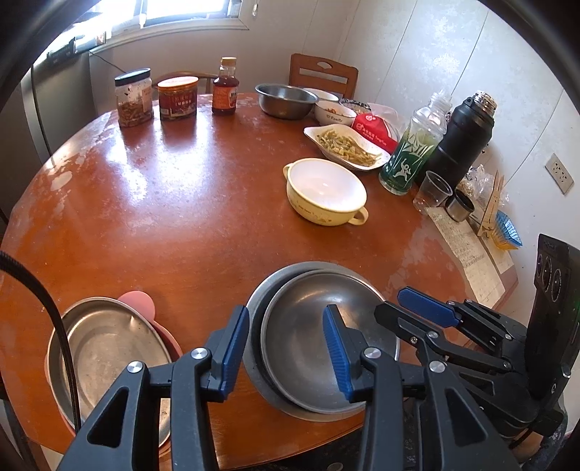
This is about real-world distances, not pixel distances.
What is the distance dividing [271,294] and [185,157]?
30.2 cm

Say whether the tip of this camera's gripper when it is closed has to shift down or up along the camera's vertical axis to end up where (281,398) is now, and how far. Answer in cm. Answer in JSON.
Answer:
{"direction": "down", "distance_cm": 6.9}

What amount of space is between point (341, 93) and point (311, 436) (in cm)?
146.5

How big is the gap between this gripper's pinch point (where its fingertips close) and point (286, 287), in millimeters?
40

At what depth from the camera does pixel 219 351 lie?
78mm

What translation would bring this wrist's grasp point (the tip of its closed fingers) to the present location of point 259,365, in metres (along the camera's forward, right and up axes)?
(0.014, -0.021, -0.046)

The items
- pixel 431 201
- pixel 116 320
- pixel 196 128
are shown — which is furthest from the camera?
pixel 196 128

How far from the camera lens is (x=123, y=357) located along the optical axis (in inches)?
5.38

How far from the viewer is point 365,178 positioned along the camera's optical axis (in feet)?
1.325

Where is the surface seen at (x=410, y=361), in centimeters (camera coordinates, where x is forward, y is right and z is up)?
(21.8, 14.9, -13.2)

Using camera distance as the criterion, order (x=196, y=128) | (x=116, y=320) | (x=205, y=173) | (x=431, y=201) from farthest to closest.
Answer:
(x=196, y=128) → (x=431, y=201) → (x=205, y=173) → (x=116, y=320)

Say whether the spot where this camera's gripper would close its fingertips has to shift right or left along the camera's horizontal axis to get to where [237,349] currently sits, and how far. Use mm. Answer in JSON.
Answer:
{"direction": "left", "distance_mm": 21}

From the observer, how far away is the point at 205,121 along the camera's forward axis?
1.384 feet

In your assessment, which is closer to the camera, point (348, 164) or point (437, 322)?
point (437, 322)

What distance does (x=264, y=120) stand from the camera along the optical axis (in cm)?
46.9

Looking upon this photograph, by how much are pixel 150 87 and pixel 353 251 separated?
0.576m

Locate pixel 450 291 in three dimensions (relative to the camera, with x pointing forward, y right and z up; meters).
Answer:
(0.293, 0.268, -0.064)

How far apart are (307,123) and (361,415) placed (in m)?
0.602

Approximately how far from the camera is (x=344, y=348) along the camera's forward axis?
8.2 centimetres

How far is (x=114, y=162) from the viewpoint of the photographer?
0.977 ft

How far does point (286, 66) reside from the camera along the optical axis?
3.323ft

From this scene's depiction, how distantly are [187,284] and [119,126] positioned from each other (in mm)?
499

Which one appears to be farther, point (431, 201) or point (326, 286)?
point (431, 201)

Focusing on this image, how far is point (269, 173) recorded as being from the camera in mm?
347

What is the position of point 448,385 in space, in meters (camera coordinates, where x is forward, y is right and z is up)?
(0.052, 0.055, -0.046)

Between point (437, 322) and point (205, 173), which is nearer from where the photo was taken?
point (437, 322)

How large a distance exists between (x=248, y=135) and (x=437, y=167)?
41.4 cm
